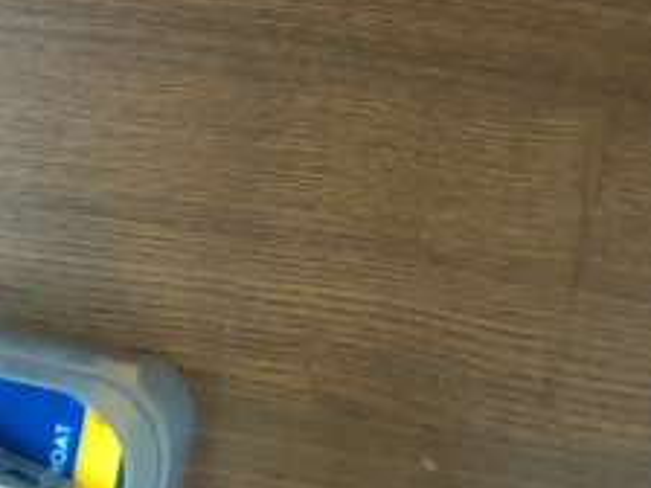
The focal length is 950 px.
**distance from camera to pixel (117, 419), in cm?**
26.2 centimeters.

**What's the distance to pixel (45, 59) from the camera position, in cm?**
29.6 centimeters.

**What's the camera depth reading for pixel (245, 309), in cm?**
29.1 centimeters.

